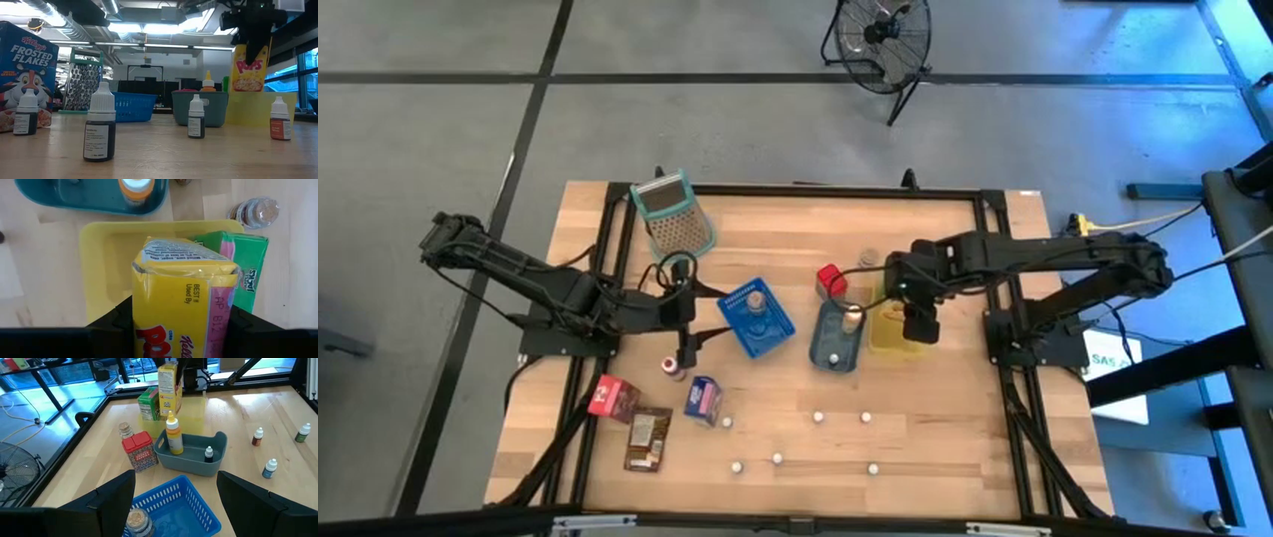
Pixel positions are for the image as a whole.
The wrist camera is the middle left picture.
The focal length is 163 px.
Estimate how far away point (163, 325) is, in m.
0.06
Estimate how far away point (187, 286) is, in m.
0.06
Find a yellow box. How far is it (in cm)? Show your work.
Pixel: (181, 298)
Endpoints: (133, 297), (232, 297)
Span in the image = 232 - 133 = 99 px
Physical span ≈ 3.9 cm
Distance from the camera = focal length * physical span / span in the image = 163 * 3.9 / 99 = 6.4 cm
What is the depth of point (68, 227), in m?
0.23
